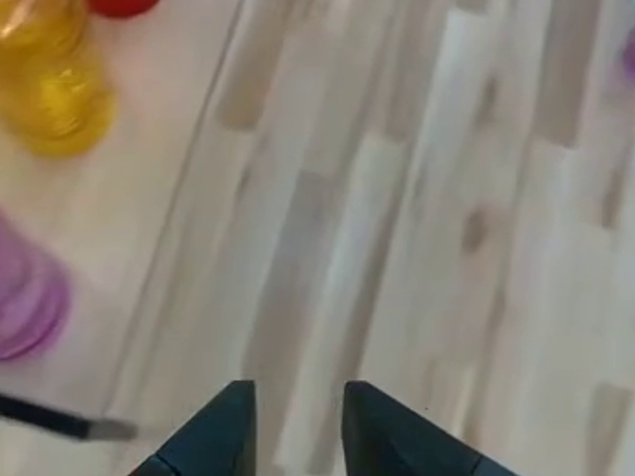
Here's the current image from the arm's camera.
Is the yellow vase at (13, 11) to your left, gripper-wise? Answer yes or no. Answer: yes
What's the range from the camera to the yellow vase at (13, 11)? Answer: roughly 9.2 inches
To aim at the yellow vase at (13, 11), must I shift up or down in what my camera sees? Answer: up
